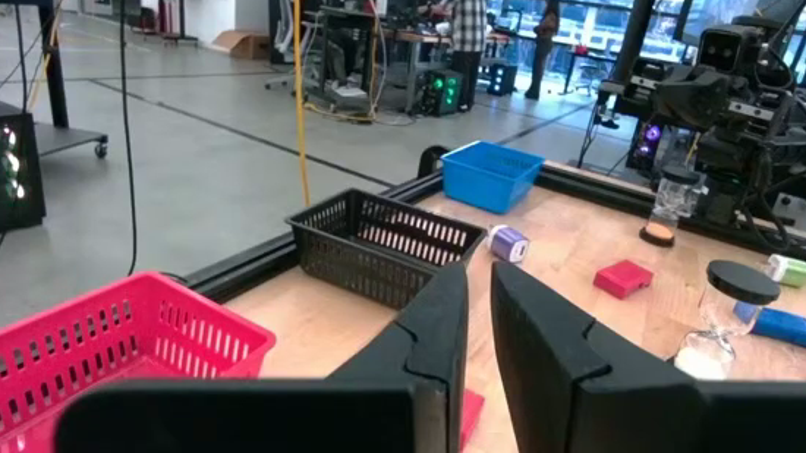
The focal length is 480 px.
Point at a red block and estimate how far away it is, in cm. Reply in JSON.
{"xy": [622, 277], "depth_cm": 48.6}
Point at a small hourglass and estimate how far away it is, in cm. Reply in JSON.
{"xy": [742, 291], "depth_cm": 31.9}
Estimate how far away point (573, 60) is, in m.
4.487
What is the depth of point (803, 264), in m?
0.559
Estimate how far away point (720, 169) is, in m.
0.672
